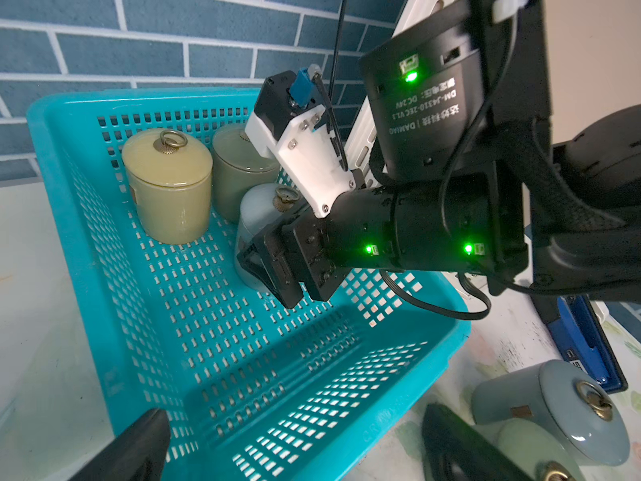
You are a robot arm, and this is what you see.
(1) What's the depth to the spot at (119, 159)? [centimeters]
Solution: 27.6
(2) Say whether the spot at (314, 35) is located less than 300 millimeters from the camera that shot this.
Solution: No
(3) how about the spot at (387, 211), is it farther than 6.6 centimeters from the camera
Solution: Yes
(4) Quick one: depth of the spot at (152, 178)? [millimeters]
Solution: 229
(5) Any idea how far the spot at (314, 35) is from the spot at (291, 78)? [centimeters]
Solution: 28.1
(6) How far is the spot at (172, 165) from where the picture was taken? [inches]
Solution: 9.4
